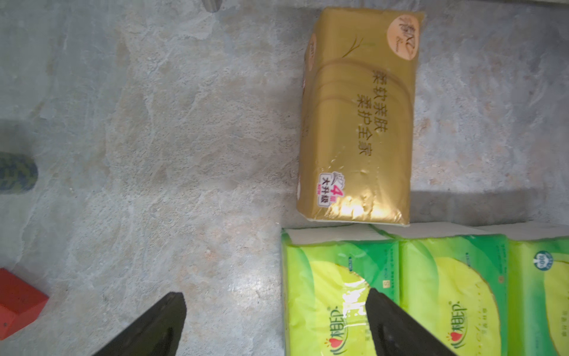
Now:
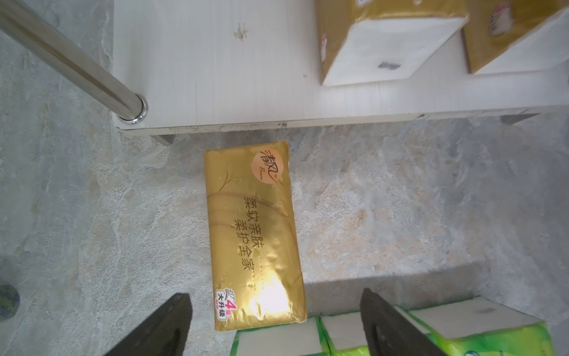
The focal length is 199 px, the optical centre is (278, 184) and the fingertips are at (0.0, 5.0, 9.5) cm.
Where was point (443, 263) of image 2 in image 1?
[500, 185]
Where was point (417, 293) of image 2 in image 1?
[469, 213]
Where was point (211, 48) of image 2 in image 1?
out of view
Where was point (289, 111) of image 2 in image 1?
out of view
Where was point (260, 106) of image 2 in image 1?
out of view
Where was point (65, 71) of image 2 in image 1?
out of view
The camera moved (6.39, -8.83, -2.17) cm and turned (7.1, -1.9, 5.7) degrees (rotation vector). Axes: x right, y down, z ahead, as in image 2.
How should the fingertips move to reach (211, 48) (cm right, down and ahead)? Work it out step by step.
Match in image 1: out of view, so can't triangulate
Depth ≈ 19.4 cm
Right of the camera ≈ -6.5 cm
Down from the camera ≈ -12.4 cm
From the fingertips = (right, down, depth) - fingertips = (-6.5, -12.4, 19.4) - (0.0, 5.0, 9.5) = (-6.5, -17.4, 9.9) cm
Between the fingers? no
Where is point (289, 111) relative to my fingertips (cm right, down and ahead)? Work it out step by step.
Match in image 1: out of view, so can't triangulate
Depth ≈ 19.4 cm
Right of the camera ≈ 1.1 cm
Down from the camera ≈ -6.6 cm
From the fingertips = (right, down, depth) - fingertips = (1.1, -6.6, 19.4) - (0.0, 5.0, 9.5) = (1.1, -11.6, 9.9) cm
Between the fingers? no
